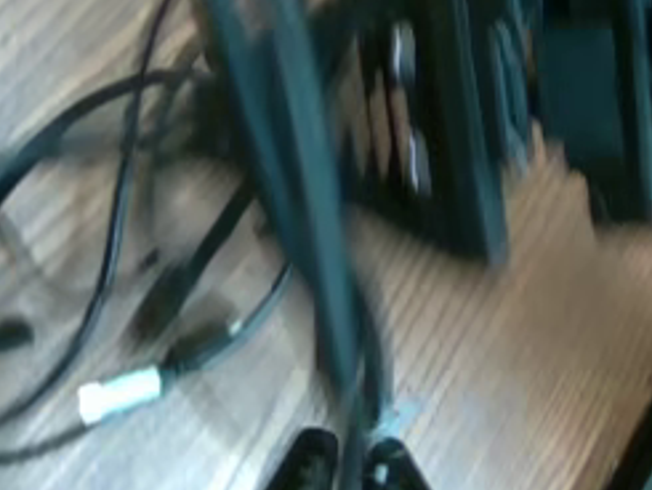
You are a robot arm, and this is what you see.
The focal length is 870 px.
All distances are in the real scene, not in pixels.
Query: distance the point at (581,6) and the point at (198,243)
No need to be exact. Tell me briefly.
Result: approx 26 cm
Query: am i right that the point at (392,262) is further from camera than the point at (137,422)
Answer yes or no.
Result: yes
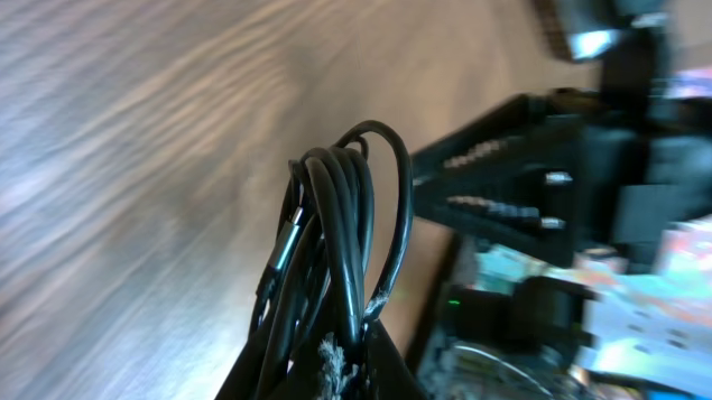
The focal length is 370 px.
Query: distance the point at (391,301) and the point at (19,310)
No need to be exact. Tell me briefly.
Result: approx 31 cm
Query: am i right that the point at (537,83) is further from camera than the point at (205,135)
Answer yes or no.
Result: yes
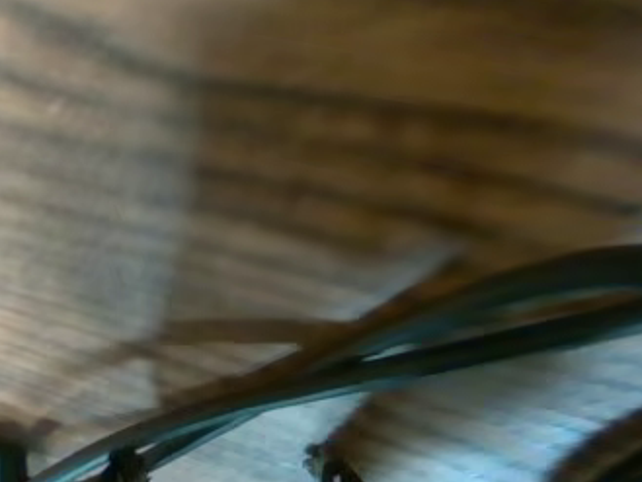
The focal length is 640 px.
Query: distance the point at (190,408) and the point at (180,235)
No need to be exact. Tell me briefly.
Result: approx 3 cm
